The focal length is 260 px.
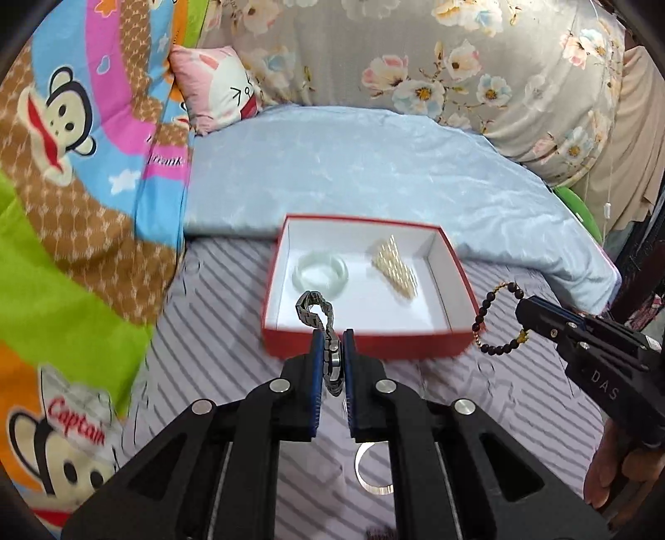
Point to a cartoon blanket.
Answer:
(75, 187)

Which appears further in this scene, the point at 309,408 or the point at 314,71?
the point at 314,71

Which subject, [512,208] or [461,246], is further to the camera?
[512,208]

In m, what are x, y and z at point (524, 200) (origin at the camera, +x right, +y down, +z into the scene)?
(0.588, -0.214, 0.599)

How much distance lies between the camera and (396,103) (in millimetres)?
885

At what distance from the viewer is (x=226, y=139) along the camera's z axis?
2.028 ft

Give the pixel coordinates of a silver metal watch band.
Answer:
[316,310]

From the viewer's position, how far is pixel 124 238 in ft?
0.949

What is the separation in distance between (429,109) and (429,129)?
13.1 cm

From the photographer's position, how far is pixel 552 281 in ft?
1.382

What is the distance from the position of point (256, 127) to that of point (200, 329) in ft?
2.261

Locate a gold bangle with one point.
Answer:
(372, 470)

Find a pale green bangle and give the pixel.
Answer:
[321,272]

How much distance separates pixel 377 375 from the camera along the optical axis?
8.6cm

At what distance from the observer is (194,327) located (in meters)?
0.271

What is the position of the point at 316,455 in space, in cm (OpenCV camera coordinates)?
(-1.5, 17.3, 19.4)

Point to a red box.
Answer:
(366, 347)

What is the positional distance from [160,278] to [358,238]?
1.048ft

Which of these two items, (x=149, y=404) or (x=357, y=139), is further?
(x=357, y=139)

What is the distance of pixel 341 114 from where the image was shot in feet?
2.803

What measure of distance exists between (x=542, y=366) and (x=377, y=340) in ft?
0.905

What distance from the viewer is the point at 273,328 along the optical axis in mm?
218
